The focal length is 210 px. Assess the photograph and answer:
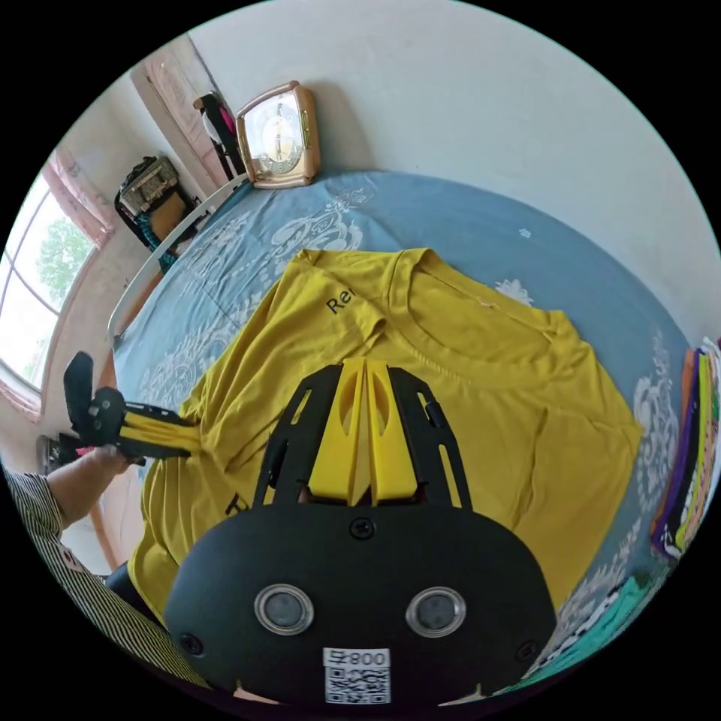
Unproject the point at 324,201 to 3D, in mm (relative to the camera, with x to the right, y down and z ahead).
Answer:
(-127, -523, 540)

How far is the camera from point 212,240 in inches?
25.68

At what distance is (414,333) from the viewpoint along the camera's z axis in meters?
0.306

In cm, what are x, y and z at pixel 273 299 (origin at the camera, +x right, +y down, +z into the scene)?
(-18.0, -13.3, 38.1)

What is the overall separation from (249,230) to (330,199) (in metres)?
0.303

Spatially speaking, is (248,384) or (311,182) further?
(311,182)

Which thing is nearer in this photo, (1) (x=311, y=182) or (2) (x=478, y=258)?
(2) (x=478, y=258)

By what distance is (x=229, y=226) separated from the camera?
2.162ft

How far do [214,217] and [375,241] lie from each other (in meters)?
0.962

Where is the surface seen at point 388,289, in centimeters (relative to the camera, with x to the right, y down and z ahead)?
(4.2, -13.1, 34.1)

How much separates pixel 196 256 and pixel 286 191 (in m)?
0.463

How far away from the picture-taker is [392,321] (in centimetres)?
31.7

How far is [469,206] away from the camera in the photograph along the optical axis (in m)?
0.404

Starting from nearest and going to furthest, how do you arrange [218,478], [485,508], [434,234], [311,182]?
[485,508] → [218,478] → [434,234] → [311,182]

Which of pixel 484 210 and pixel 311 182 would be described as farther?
pixel 311 182

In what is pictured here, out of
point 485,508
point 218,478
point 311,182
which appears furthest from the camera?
point 311,182

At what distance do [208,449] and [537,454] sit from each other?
50.9 cm

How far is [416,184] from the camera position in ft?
1.582

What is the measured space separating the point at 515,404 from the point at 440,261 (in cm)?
27.0

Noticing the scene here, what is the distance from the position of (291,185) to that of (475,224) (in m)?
0.760

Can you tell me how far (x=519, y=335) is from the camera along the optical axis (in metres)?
0.270

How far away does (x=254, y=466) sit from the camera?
0.907 feet

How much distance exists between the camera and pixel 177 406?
374 mm
